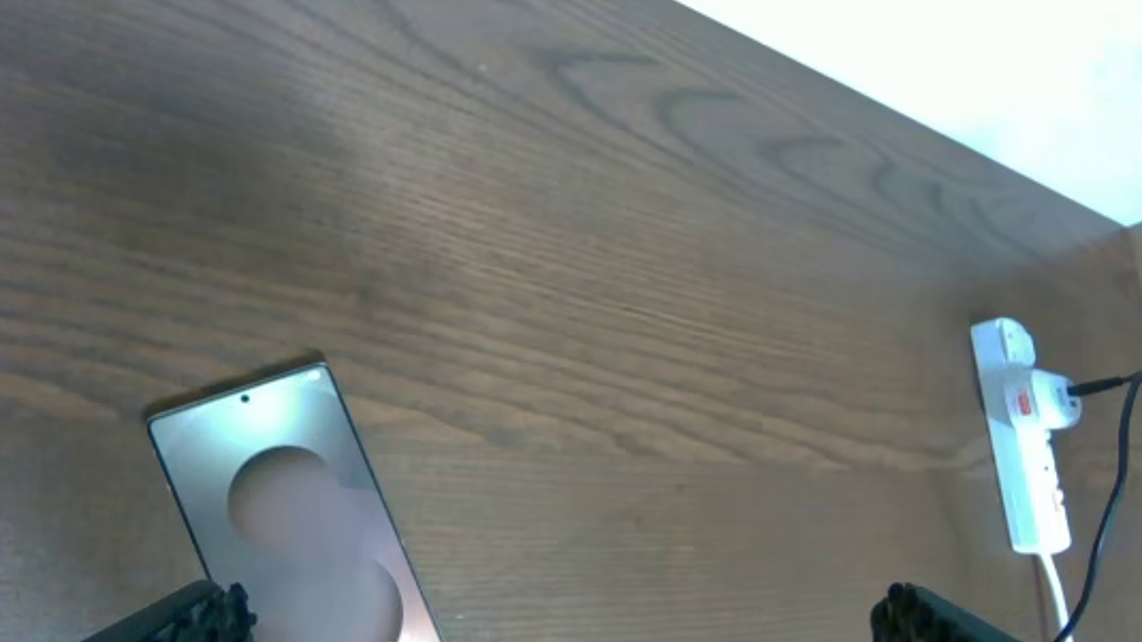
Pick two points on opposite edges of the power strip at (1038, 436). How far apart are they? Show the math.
True size ~ 20.0 cm
Endpoints: (1016, 323), (1061, 552)
Size in the image = sqrt((1061 - 1016)**2 + (552 - 323)**2) = 233 px
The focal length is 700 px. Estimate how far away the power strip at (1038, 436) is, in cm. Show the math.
Distance from the camera = focal length * true size / size in the image = 700 * 20.0 / 233 = 60.1 cm
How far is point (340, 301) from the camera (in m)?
0.333
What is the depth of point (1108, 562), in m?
0.674
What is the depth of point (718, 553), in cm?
41.8
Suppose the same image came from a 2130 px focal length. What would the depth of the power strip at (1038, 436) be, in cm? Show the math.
Distance from the camera = focal length * true size / size in the image = 2130 * 20.0 / 233 = 182.8 cm
